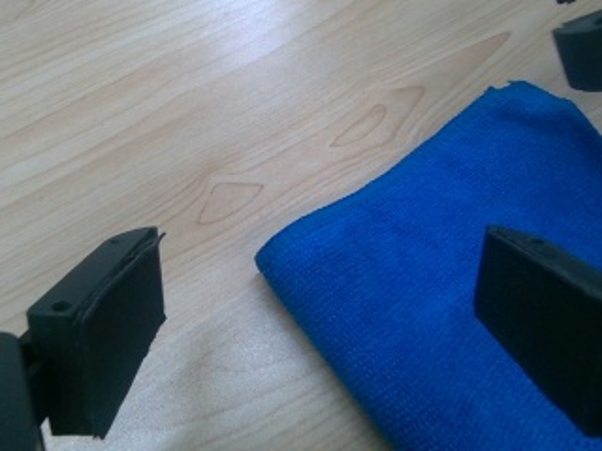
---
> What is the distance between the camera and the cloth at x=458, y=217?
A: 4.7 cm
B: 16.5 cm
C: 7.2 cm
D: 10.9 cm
B
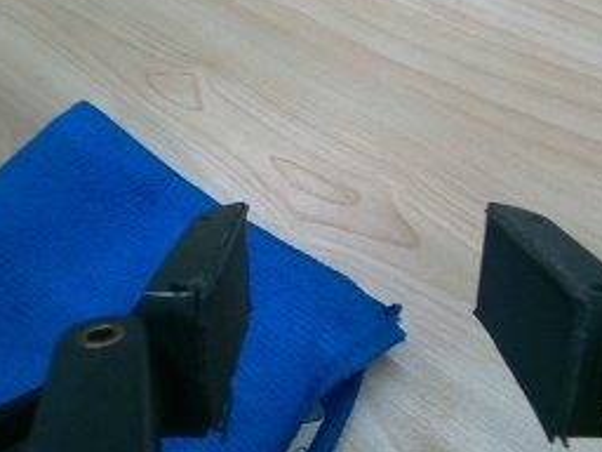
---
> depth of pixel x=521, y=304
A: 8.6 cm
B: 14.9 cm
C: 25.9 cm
A
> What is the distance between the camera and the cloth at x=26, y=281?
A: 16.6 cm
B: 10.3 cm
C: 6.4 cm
A
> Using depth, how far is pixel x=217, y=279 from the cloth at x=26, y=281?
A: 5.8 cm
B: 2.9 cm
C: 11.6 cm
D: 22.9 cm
C
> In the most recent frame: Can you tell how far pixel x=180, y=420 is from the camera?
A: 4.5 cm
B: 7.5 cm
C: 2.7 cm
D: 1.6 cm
B
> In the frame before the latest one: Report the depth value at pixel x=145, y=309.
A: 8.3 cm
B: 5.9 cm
A
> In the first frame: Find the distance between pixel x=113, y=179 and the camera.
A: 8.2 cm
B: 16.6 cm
B
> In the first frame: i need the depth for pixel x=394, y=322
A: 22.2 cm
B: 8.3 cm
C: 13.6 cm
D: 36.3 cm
C
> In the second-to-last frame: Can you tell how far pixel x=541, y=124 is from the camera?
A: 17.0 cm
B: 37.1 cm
A
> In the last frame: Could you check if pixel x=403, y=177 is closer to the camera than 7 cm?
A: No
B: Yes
A
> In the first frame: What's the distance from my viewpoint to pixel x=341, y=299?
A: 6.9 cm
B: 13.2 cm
B
